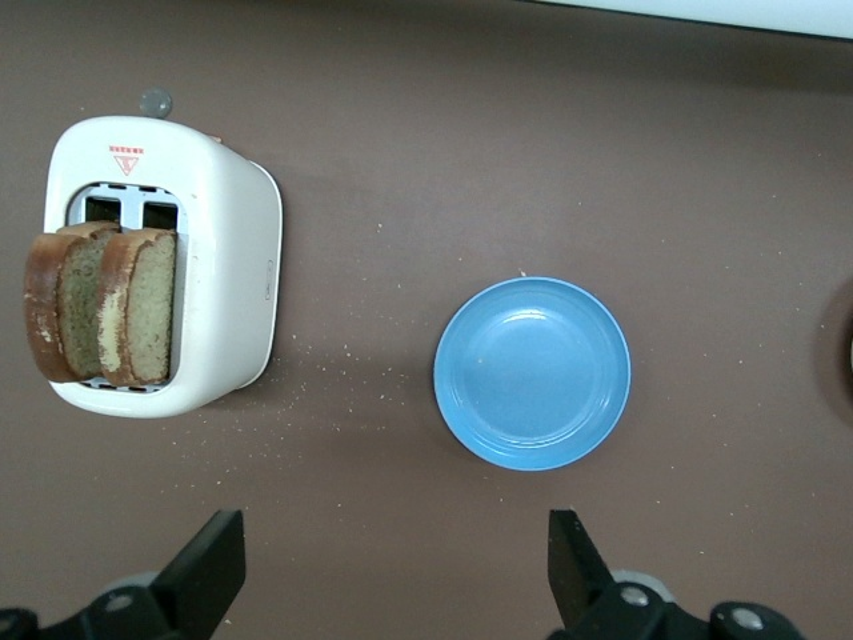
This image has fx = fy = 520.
how far to the blue plate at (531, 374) from the fingertips
(Unit: inches)
15.4in
If the gripper were to line up with the bread at (63, 263), would it shift left or right?
left
Find the gripper-frame vertical offset from the pointing axis to the bread at (63, 263). (Unit: inches)
up 3.4in
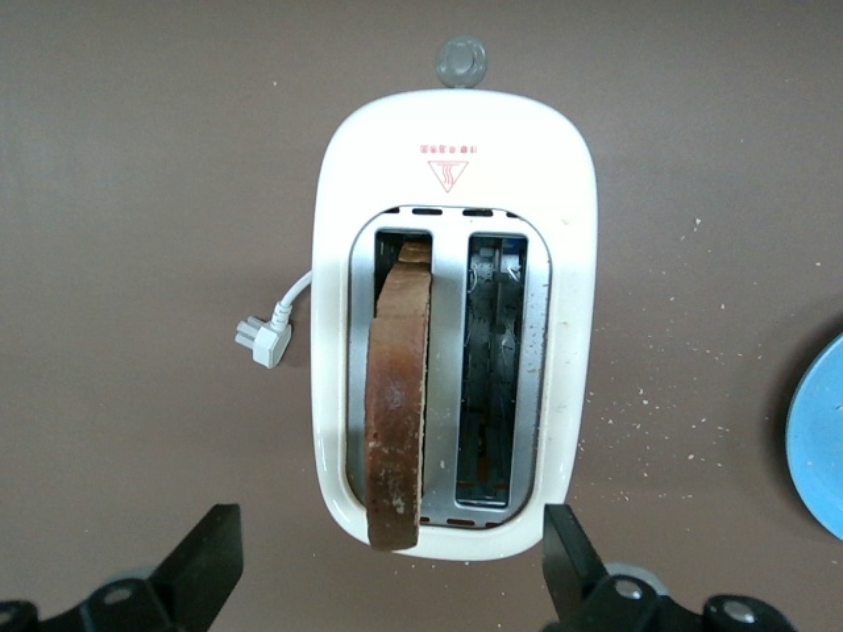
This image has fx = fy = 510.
how far to the blue plate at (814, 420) from the fingertips
(Unit: inches)
14.0in
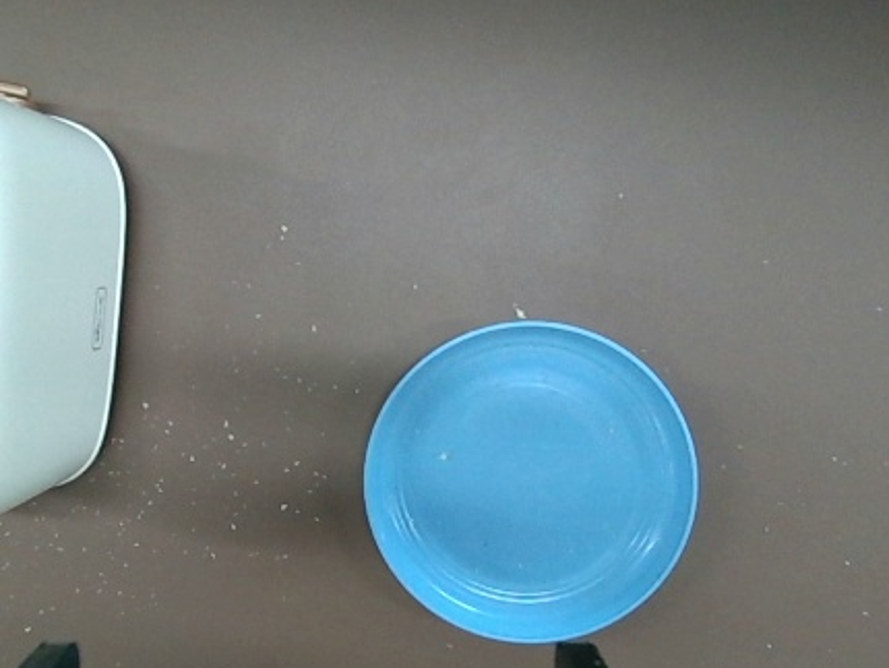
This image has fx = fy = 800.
how far to the blue plate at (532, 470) from the fingertips
(Unit: inches)
13.8in
